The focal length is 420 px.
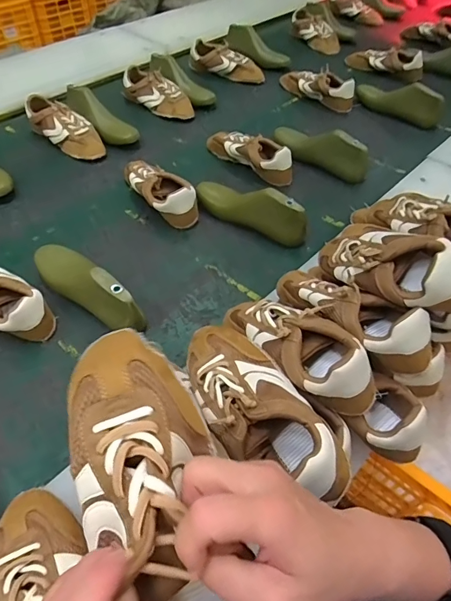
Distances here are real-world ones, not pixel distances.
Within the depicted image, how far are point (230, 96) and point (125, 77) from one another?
290 millimetres

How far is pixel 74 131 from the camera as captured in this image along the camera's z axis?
3.111 feet

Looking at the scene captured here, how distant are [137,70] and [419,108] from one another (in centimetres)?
75.0

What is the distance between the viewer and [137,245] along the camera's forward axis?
0.767 meters

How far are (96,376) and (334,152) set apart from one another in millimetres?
792

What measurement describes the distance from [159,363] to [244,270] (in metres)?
0.480

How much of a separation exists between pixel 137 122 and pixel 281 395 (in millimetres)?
916

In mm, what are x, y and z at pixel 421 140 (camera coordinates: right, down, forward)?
(490, -400, 1046)

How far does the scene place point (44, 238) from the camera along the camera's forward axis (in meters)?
0.779

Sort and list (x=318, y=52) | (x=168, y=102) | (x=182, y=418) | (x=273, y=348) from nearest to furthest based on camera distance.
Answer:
(x=182, y=418) → (x=273, y=348) → (x=168, y=102) → (x=318, y=52)

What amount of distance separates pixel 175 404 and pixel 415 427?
0.296 metres

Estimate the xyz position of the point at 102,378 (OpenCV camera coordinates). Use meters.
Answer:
(-0.077, 0.049, 0.263)

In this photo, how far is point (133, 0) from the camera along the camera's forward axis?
1.873 meters

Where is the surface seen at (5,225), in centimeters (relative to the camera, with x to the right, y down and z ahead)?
(-42.2, -14.4, 80.0)

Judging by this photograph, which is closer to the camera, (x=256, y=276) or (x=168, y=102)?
(x=256, y=276)

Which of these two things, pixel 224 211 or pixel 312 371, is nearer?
pixel 312 371

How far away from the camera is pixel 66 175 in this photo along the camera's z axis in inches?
35.87

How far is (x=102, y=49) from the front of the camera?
50.67 inches

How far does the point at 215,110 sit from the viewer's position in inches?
45.05

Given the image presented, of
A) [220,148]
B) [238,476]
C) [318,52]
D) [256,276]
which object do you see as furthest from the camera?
[318,52]

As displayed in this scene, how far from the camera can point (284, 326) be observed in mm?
485

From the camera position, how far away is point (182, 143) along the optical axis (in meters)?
1.001

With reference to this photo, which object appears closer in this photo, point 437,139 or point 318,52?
point 437,139
